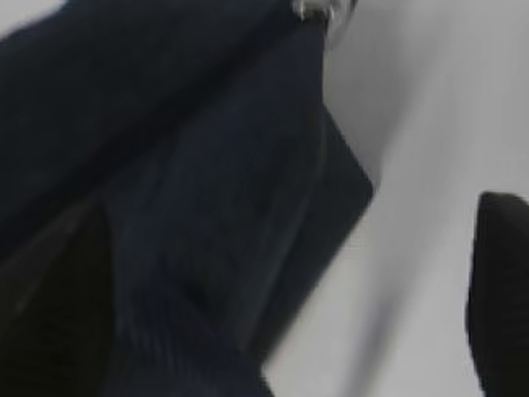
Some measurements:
required lateral move for the bag near [41, 270]: left
